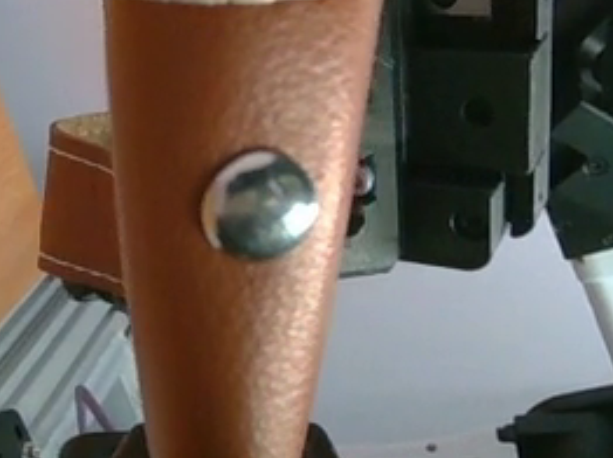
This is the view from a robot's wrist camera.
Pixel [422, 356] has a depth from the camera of 827 millimetres.
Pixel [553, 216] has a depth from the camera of 301 millimetres.
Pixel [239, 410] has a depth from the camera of 63 millimetres.
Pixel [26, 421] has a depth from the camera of 660 millimetres.
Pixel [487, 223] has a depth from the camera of 198 millimetres.
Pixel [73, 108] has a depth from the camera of 751 millimetres.
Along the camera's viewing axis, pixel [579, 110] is 264 millimetres out.
